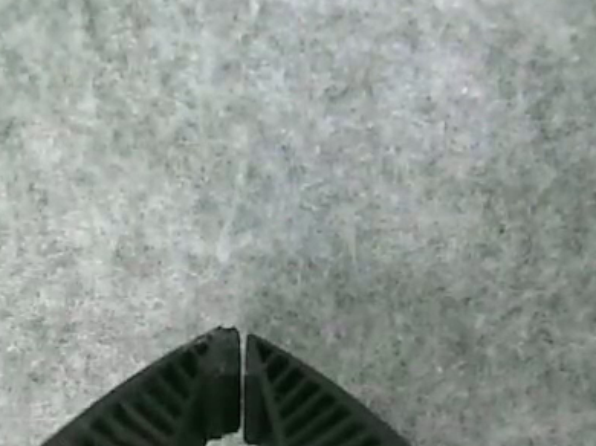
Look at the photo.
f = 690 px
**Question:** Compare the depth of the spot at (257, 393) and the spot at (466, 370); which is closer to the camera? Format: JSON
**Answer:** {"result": "spot at (257, 393)"}

